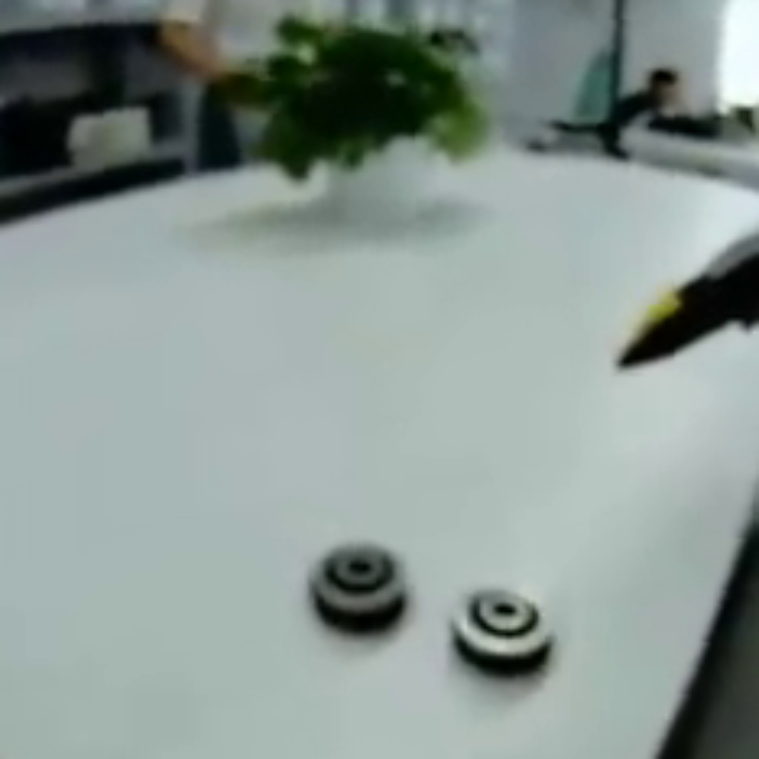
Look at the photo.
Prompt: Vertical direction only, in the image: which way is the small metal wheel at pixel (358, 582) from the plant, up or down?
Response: Down.

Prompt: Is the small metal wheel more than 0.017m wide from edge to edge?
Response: Yep.

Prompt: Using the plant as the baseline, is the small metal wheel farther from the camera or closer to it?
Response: Closer.

